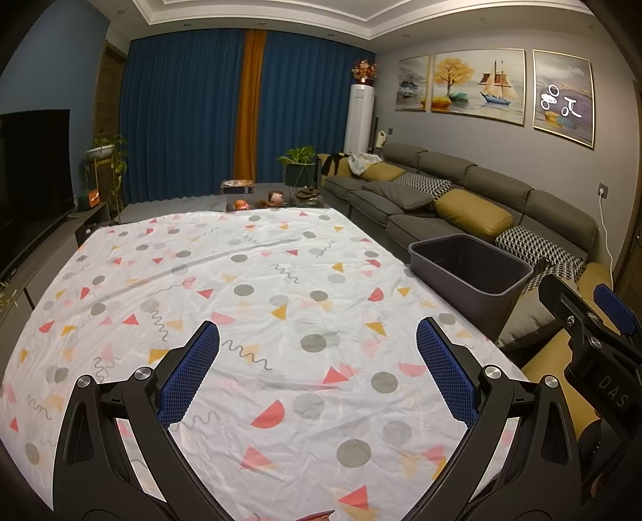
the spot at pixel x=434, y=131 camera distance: 7.5 ft
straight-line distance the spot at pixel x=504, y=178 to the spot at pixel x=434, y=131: 3.7 ft
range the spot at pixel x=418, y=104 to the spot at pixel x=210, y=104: 8.6 ft
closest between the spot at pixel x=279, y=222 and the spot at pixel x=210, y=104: the spot at pixel x=279, y=222
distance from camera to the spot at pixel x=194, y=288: 1.2 ft
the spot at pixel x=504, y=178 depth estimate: 4.9 ft
